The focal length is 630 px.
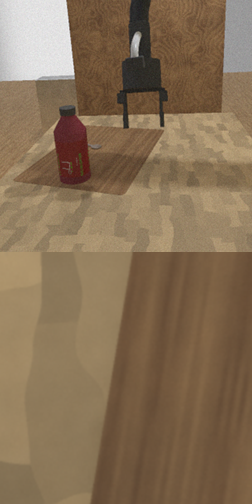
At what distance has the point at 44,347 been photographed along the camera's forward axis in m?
0.202

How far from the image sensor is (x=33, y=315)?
7.94 inches

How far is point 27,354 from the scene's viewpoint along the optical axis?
20.2 cm

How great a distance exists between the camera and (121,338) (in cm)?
20.2

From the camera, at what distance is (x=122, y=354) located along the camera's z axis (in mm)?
202
